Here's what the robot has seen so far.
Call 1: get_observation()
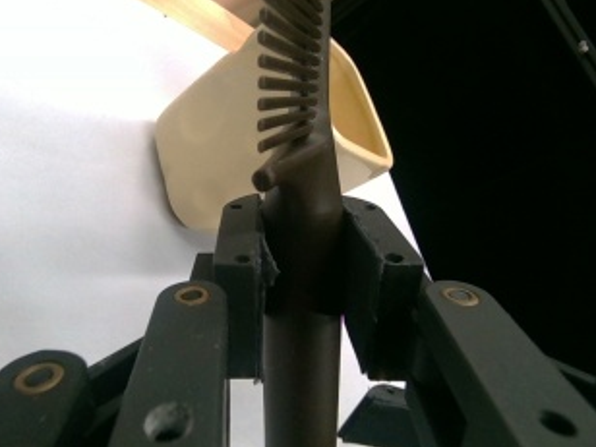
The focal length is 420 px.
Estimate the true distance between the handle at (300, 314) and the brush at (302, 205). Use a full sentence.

In the real scene, the handle at (300, 314) and the brush at (302, 205) are separated by 2.4 centimeters, point to point.

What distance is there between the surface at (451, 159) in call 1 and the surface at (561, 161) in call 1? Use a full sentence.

The 3D distance between the surface at (451, 159) in call 1 and the surface at (561, 161) in call 1 comes to 26.5 centimeters.

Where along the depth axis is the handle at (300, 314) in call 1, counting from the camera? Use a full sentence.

As far as I can tell, the handle at (300, 314) in call 1 is 9.1 centimeters from the camera.

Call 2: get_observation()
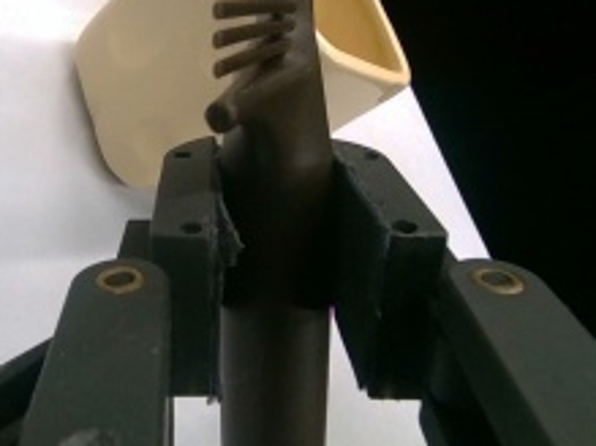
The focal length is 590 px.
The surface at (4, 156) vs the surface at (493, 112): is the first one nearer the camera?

yes

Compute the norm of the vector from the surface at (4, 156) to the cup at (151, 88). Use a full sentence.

The distance from the surface at (4, 156) to the cup at (151, 88) is 6.1 centimeters.

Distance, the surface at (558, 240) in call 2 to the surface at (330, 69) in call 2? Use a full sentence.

The distance of the surface at (558, 240) in call 2 from the surface at (330, 69) in call 2 is about 112.8 centimeters.

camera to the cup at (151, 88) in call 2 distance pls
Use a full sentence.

Relative to the camera, the cup at (151, 88) in call 2 sits at a depth of 21.7 centimeters.

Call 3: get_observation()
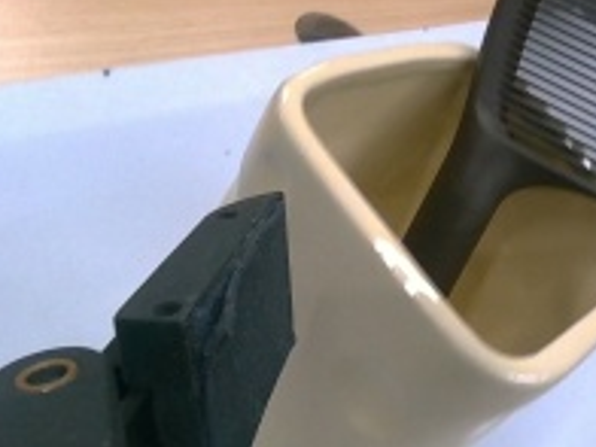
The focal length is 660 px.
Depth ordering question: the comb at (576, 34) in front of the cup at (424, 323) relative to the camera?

no

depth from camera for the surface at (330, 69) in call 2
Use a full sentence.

In camera coordinates, the surface at (330, 69) in call 2 has a depth of 19.3 centimeters.

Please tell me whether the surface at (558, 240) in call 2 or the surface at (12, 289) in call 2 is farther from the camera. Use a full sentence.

Of the surface at (558, 240) in call 2 and the surface at (12, 289) in call 2, the more remote from the camera is the surface at (558, 240) in call 2.

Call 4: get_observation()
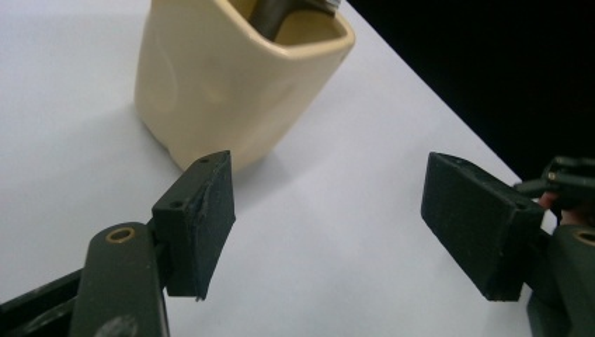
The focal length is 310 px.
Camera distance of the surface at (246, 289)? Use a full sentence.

Seen from the camera, the surface at (246, 289) lies at a depth of 17.7 centimeters.

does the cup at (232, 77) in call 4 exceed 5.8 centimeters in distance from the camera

yes

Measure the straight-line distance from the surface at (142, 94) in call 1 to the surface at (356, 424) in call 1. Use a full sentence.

The surface at (142, 94) in call 1 and the surface at (356, 424) in call 1 are 23.0 centimeters apart.

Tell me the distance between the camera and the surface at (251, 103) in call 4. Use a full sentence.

The z-distance from the camera to the surface at (251, 103) in call 4 is 13.9 centimeters.

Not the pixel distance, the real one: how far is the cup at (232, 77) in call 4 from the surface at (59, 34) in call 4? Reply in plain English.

Straight-line distance, the cup at (232, 77) in call 4 to the surface at (59, 34) in call 4: 16.5 centimeters.

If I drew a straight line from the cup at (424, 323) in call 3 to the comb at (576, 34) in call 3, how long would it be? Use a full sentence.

distance from the cup at (424, 323) in call 3 to the comb at (576, 34) in call 3 is roughly 8.3 centimeters

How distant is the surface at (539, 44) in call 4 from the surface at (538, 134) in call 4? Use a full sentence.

The estimated distance from the surface at (539, 44) in call 4 to the surface at (538, 134) in call 4 is 27.4 centimeters.

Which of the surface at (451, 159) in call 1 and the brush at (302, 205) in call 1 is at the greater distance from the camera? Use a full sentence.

Comparing how far the surface at (451, 159) in call 1 and the brush at (302, 205) in call 1 are from the camera, the farther is the surface at (451, 159) in call 1.

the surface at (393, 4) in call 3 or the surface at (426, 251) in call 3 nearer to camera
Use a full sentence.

When the surface at (393, 4) in call 3 and the surface at (426, 251) in call 3 are compared by distance to the camera, the closer is the surface at (426, 251) in call 3.

